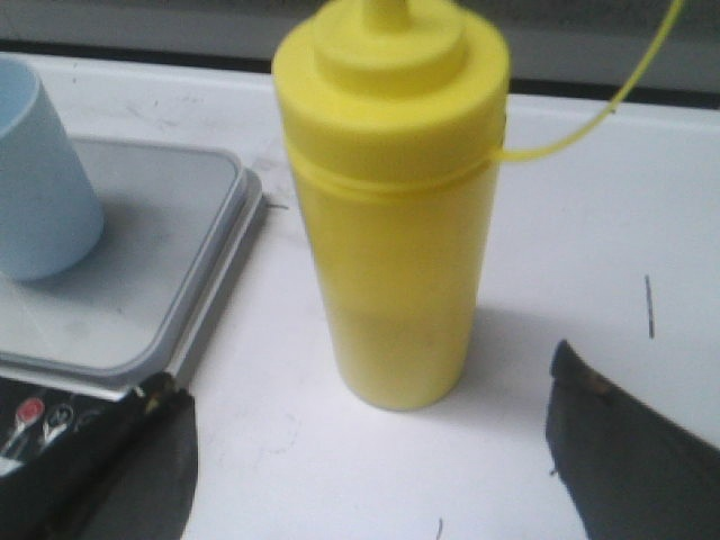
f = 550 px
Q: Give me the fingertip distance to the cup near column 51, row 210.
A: Approx. 0.181m.
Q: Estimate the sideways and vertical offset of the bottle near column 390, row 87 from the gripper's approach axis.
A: Right by 0.005m, then up by 0.063m.
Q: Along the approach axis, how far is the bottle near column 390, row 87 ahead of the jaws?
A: Approx. 0.034m.
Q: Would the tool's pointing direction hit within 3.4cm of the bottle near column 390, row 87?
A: Nope.
